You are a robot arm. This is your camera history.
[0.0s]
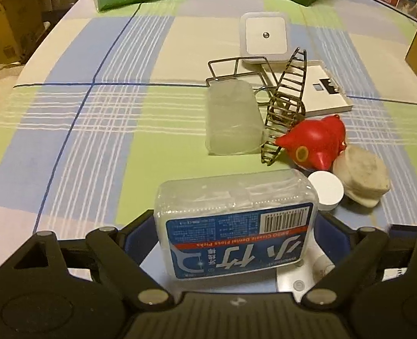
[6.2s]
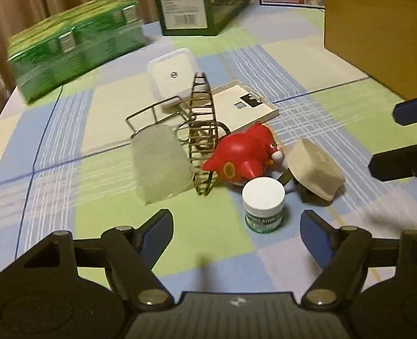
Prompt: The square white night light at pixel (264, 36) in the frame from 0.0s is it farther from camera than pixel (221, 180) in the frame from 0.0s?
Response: yes

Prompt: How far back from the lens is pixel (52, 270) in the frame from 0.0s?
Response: 6.9 centimetres

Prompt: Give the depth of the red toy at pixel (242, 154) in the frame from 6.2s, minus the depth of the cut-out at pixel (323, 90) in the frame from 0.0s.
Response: -8.8 centimetres

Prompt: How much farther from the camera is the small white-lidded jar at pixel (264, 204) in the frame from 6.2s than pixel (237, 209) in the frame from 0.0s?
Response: 7.1 centimetres

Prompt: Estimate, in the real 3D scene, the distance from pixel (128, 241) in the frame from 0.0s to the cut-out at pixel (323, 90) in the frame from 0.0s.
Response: 29.4 centimetres

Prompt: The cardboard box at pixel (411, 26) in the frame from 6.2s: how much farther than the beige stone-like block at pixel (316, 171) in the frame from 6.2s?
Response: 3.7 centimetres

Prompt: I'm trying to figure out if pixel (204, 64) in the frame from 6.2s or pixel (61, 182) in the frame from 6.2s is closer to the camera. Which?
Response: pixel (61, 182) in the frame from 6.2s

